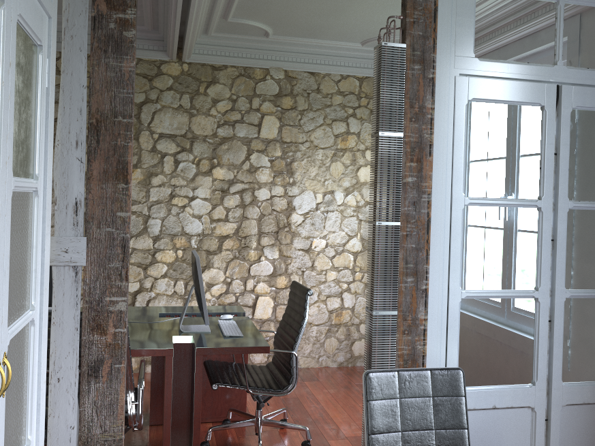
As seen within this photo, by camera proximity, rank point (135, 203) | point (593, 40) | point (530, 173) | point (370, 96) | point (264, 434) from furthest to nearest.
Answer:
point (370, 96) > point (135, 203) > point (264, 434) > point (593, 40) > point (530, 173)

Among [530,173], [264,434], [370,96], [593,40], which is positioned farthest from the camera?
[370,96]

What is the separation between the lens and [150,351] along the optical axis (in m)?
3.34

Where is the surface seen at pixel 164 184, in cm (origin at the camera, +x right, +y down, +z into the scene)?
(-118, -35, 536)

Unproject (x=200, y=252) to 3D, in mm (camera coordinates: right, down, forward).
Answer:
(-879, 263, 5458)

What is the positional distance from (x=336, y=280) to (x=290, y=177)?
1072 millimetres

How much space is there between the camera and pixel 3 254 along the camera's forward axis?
1585mm

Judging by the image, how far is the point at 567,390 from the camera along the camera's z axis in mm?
2935

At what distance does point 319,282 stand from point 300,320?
1967 millimetres

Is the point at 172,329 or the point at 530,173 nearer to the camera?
the point at 530,173

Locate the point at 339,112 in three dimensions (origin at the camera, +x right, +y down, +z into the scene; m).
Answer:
(0.40, -1.05, 5.69)

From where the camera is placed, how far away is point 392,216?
8.82ft

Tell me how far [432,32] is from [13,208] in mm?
1902

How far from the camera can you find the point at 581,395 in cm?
295

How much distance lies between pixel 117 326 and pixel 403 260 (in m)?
1.27

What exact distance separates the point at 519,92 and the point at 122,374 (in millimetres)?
2183

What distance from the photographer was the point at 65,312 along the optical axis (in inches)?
98.4

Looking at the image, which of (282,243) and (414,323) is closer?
(414,323)

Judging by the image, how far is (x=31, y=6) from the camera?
180 centimetres

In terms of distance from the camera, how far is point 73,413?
99.4 inches

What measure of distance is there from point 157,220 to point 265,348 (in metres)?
2.28

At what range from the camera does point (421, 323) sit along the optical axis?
274cm

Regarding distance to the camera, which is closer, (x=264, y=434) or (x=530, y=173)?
(x=530, y=173)
